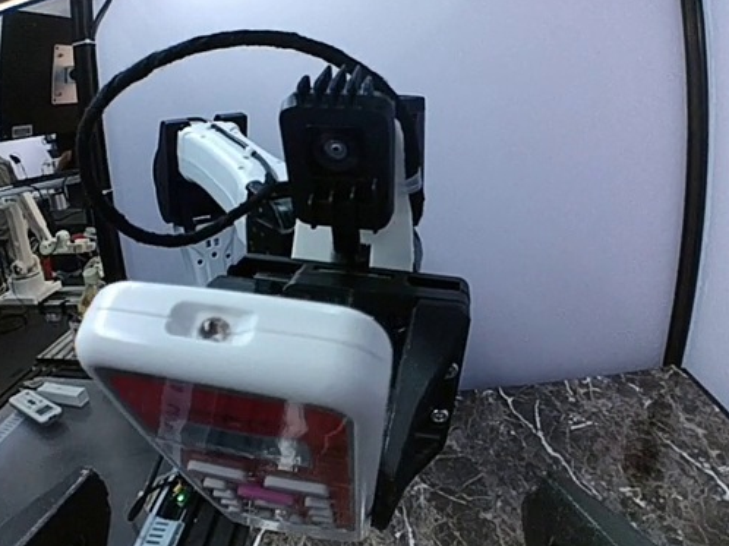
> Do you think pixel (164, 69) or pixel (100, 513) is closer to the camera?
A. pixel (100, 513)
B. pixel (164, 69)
A
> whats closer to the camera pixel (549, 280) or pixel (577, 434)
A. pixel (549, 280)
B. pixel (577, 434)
B
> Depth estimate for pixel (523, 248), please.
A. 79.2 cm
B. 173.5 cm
A
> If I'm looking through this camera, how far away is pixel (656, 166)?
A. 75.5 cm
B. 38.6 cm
A
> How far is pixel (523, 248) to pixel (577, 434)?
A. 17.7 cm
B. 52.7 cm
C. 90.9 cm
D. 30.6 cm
D
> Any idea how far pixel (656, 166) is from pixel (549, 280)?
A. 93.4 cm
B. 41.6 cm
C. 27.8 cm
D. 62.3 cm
C
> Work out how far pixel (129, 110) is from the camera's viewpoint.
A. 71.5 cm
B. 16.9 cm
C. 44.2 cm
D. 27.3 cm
A
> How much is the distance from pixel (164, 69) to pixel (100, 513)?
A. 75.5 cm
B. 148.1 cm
A
